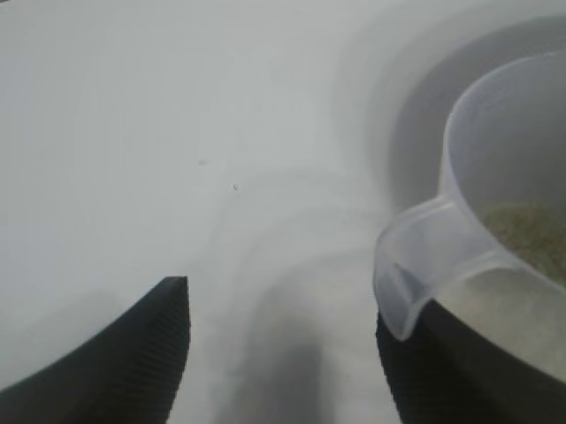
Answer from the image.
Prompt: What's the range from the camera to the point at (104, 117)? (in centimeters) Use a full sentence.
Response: The distance between the lens and the point at (104, 117) is 25.0 cm.

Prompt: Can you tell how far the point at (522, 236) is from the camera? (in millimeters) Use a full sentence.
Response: From where the picture was taken, the point at (522, 236) is about 183 mm away.

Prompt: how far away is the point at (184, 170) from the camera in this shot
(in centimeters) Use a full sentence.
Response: The camera sees the point at (184, 170) at a depth of 22.0 cm.

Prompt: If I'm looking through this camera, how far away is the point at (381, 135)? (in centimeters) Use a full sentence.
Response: The distance between the lens and the point at (381, 135) is 22.1 cm.

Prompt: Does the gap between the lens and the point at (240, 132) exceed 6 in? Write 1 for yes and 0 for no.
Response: 1

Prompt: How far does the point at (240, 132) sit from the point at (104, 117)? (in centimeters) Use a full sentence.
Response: Between the point at (104, 117) and the point at (240, 132), the distance is 8.0 cm.

